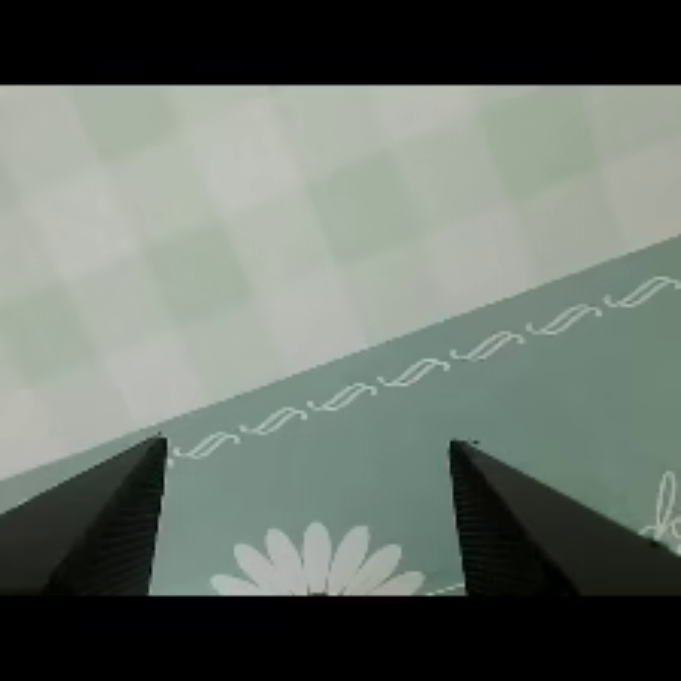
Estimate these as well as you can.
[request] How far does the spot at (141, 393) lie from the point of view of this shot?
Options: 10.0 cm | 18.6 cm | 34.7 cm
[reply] 34.7 cm
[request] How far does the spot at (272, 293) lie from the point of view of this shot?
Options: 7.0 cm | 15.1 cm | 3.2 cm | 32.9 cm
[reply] 32.9 cm
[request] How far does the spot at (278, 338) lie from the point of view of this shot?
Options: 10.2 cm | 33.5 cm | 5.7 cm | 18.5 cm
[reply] 33.5 cm
